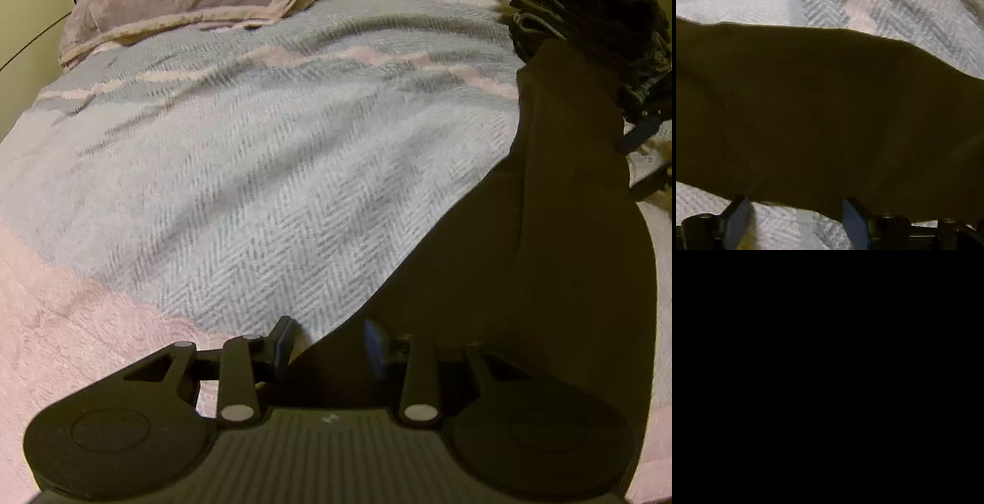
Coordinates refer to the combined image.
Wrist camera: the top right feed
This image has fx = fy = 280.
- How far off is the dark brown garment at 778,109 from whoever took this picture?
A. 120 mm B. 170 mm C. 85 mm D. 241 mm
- B
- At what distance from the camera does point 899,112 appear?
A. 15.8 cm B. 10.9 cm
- A
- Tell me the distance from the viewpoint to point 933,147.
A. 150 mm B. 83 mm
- A
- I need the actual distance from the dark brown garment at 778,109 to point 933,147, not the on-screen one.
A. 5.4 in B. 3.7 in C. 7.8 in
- B
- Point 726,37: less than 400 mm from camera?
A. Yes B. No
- A
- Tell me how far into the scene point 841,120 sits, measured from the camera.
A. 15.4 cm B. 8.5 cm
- A
